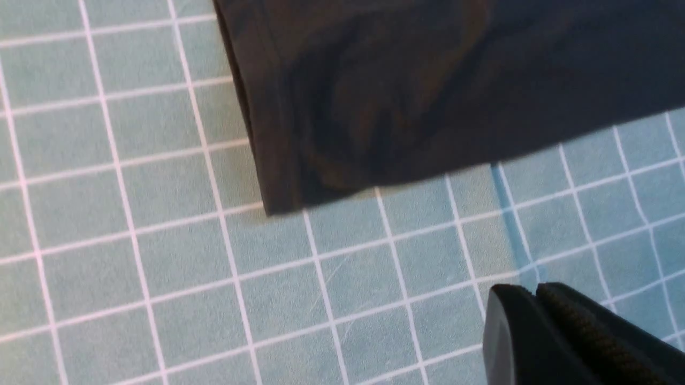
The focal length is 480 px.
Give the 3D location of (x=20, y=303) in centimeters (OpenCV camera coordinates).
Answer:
(-16.8, 5.5, 25.2)

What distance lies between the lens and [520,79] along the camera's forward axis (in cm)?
32.5

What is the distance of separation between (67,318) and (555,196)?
0.30 m

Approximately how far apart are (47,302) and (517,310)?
248 mm

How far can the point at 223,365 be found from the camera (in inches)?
10.62

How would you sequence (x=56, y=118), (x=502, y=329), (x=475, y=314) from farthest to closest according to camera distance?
(x=475, y=314) > (x=56, y=118) > (x=502, y=329)

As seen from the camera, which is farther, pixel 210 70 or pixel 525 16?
pixel 525 16

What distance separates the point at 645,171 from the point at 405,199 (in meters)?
0.18

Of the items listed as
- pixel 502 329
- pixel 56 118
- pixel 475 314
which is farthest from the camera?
pixel 475 314

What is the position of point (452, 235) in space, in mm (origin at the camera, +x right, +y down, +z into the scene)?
(69, 24, 309)

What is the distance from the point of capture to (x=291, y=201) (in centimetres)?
28.8

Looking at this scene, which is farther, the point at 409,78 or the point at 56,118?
the point at 409,78

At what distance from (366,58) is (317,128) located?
2.17 inches

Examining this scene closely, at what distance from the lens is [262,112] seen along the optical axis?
11.30 inches

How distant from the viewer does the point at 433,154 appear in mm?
309

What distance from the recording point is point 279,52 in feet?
0.96

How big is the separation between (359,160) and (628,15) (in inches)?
9.16

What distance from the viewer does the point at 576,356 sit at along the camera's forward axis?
0.09 metres

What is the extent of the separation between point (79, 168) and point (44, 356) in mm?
100

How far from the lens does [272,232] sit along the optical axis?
0.932 feet

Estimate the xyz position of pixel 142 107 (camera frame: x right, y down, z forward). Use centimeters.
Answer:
(-11.5, -5.2, 27.7)

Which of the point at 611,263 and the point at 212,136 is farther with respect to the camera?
the point at 611,263

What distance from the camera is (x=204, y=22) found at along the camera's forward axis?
0.29m
